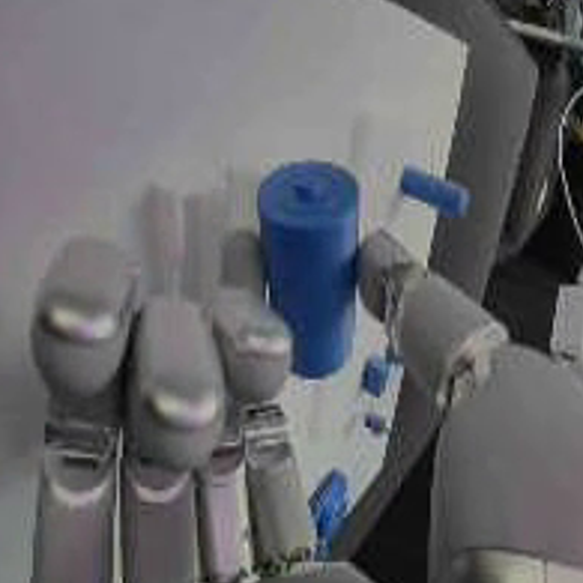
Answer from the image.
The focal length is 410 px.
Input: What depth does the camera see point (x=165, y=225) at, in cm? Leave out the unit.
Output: 12.7
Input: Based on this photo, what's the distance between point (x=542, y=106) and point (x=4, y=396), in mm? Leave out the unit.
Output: 1427
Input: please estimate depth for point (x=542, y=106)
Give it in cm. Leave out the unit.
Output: 109.4
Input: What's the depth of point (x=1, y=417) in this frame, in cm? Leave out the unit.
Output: 9.8
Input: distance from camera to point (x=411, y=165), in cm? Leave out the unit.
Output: 22.8
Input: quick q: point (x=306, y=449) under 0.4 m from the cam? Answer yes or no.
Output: yes
